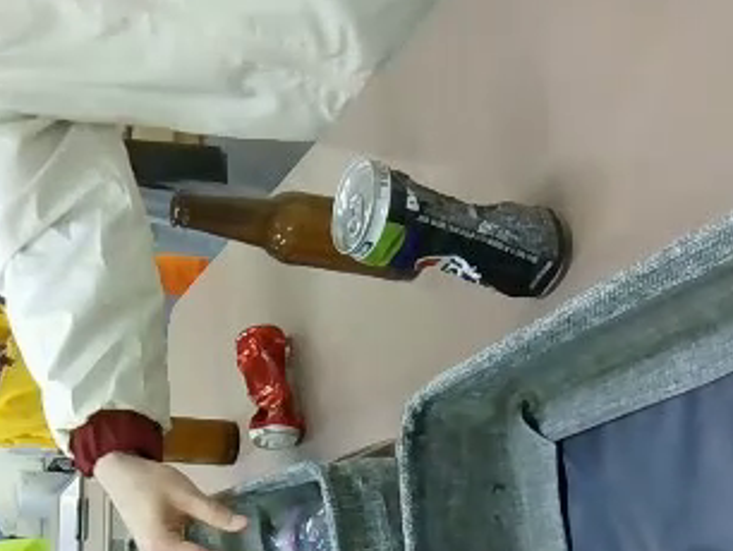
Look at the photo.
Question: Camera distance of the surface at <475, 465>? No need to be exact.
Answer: 0.49 meters

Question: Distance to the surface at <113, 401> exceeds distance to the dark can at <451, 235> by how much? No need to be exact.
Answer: 0.21 meters

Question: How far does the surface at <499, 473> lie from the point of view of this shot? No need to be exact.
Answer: 0.49 meters

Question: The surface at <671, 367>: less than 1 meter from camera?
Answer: yes

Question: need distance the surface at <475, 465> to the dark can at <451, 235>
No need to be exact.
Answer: 0.13 meters

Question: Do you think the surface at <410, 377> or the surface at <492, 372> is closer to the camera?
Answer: the surface at <492, 372>

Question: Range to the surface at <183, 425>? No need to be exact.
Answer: 0.95 meters

